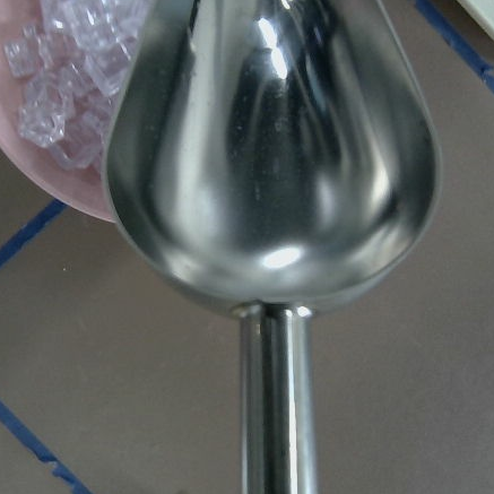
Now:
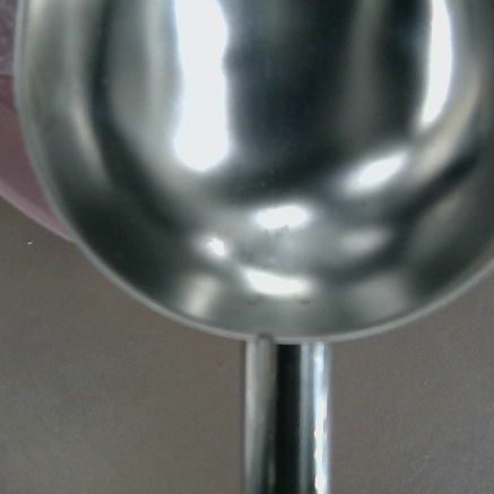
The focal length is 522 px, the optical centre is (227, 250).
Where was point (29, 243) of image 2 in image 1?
[64, 268]
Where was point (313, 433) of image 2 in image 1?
moved
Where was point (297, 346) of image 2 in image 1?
moved
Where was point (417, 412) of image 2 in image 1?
[348, 328]
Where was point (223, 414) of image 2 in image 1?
[217, 361]
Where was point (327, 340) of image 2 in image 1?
moved
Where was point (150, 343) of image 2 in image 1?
[157, 320]
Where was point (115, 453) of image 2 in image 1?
[147, 411]
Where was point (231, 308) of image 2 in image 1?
moved
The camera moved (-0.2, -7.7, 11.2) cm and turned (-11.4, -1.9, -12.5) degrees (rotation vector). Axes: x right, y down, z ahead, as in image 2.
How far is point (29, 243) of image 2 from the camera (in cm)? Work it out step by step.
In image 1: (64, 268)
Lens distortion: small
Without the rotation = (64, 268) rotated by (11.4, 1.9, 12.5) degrees = (91, 130)
Disparity in y = 130 − 243 = -113 px
Pixels from centre = 130 − 250 = -120 px
Depth = (focal length × move down − pixels from centre × move ahead) / disparity = (522 × (-7.7) − (-120) × 11.2) / (-113) = (-4019.4 − (-1344)) / (-113) = -2675.4 / (-113) = 23.7 cm
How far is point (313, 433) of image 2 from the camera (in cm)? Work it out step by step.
In image 1: it moved, so can't triangulate
Estimated depth ≈ 10.2 cm
